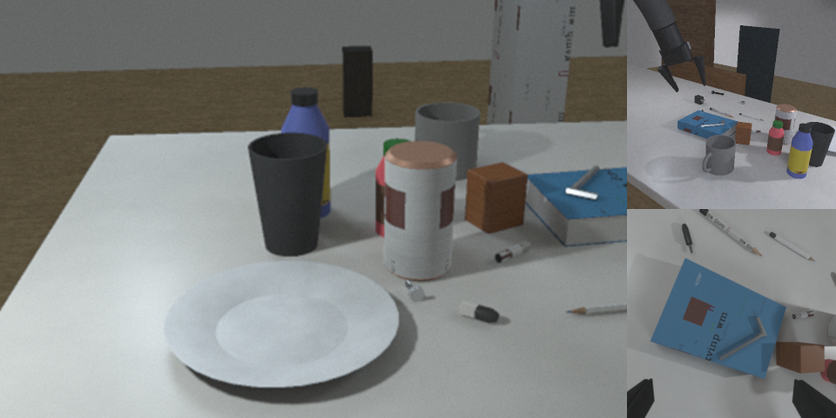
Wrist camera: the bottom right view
The approach-axis offset between the TCP and the pencil at (x=790, y=246) is 252 mm.
Getting the TCP in line with the battery at (x=802, y=315) takes 151 mm right and 5 mm up.
Lining my fingers up with the pencil at (x=790, y=246) takes a sideways move of 129 mm right.
To center the plug at (x=687, y=236) on the tool axis, the gripper moves 55 mm left and 135 mm up.
Lining the jaws up with the book at (x=718, y=320) requires a translation of 7 mm left and 13 mm up.
Measured sideways from the fingers, the position of the hex key at (x=746, y=342) is 35 mm right.
The forward offset of the hex key at (x=746, y=342) from the gripper's fingertips along the approach axis is 144 mm.
In the wrist camera image, the vertical offset of the pencil at (x=790, y=246) from the gripper's pointing line is 133 mm up.
